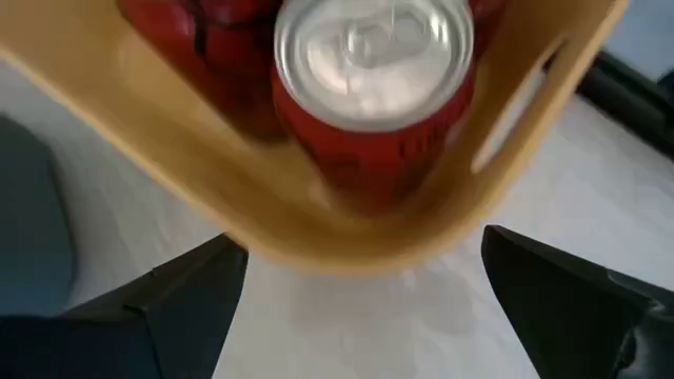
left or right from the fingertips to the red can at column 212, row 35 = left
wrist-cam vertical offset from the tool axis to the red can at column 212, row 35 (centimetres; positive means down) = -6.4
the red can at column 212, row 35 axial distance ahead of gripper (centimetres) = 3.2
